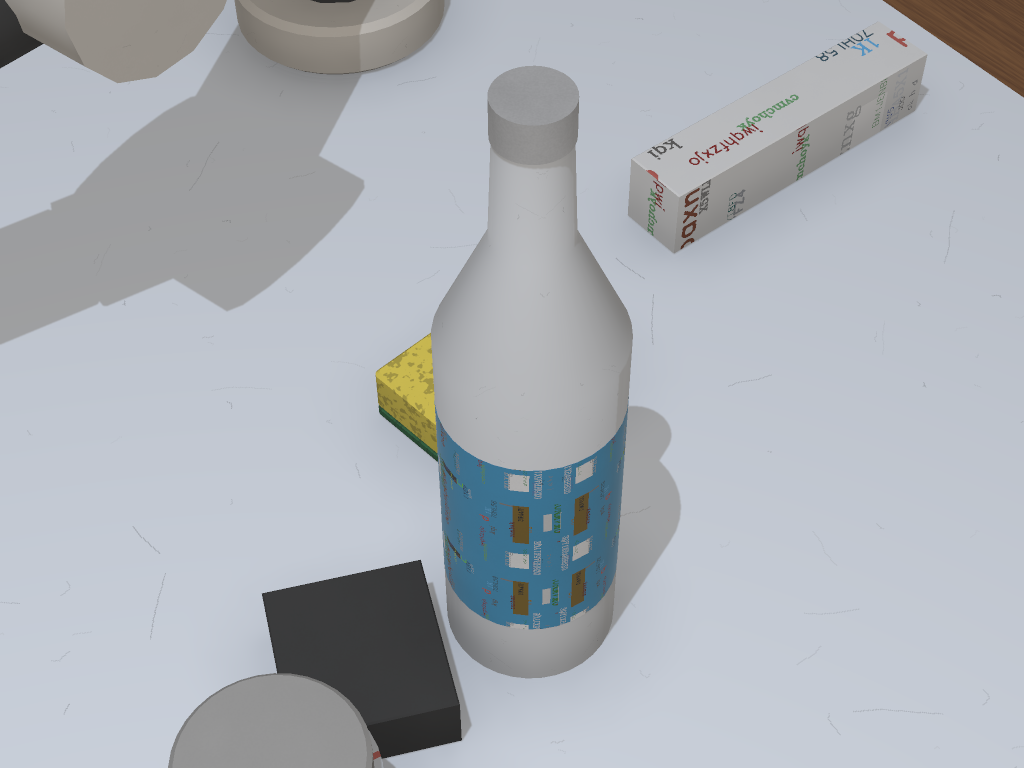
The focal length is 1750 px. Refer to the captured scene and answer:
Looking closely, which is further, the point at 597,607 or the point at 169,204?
the point at 169,204

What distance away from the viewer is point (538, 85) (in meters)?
0.57

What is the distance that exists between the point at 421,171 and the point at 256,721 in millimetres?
420

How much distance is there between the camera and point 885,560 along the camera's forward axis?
81.4 cm

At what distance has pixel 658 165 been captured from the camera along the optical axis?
0.93 m

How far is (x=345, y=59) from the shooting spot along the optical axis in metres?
1.03

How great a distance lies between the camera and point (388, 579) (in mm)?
770

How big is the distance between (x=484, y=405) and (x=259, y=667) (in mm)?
210

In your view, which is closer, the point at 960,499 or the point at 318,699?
the point at 318,699

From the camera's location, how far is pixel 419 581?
76.9cm

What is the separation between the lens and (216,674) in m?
0.78

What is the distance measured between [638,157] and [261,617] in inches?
12.64

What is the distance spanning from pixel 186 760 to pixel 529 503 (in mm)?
160

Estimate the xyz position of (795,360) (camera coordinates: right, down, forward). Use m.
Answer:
(0.145, -0.012, 0.895)

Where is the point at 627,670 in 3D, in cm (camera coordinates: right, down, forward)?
(5.1, 12.7, 77.6)

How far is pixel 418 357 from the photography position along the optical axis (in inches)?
33.67

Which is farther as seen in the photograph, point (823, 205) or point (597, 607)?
point (823, 205)
